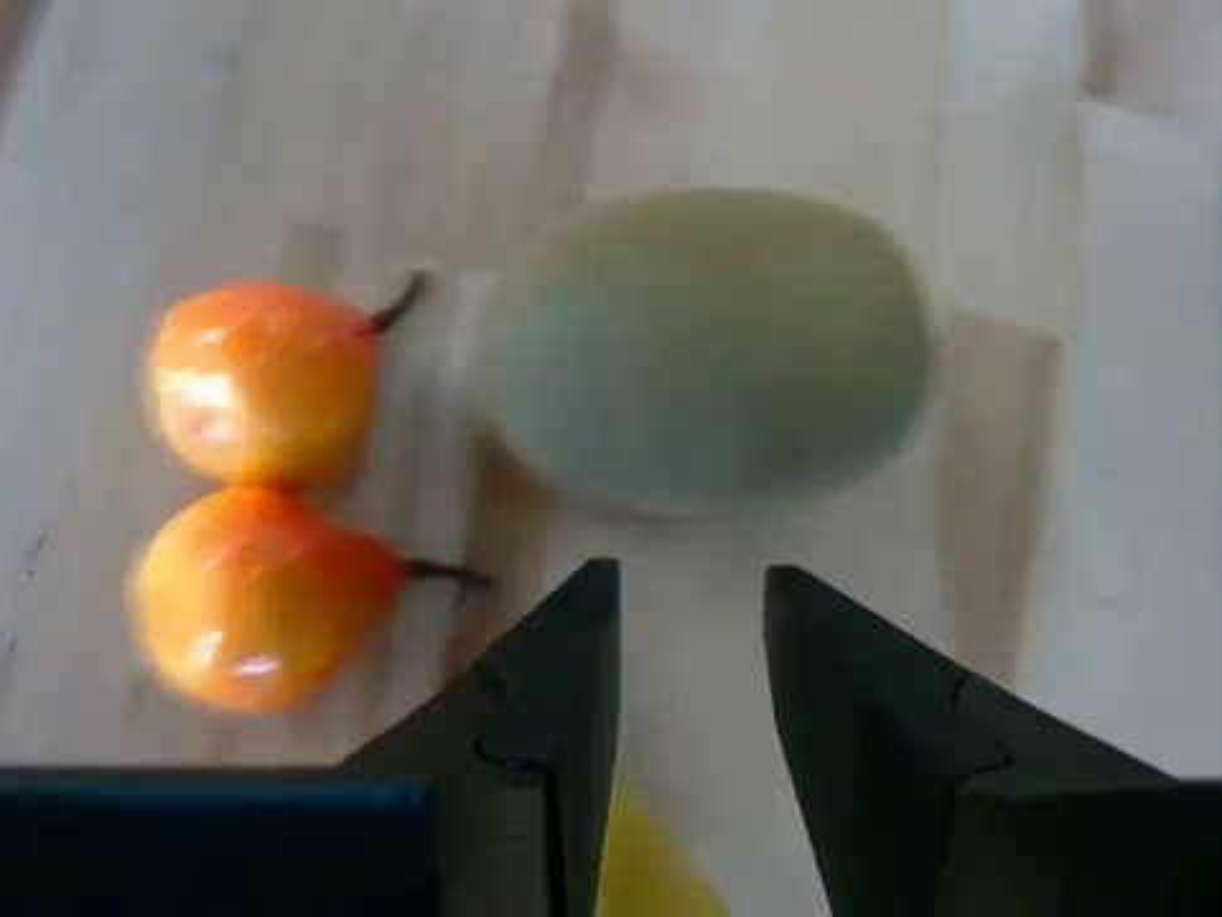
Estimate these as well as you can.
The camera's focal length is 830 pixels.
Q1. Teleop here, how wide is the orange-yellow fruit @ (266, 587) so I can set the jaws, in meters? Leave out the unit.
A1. 0.029

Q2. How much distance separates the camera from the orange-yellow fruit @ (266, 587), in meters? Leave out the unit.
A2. 0.108

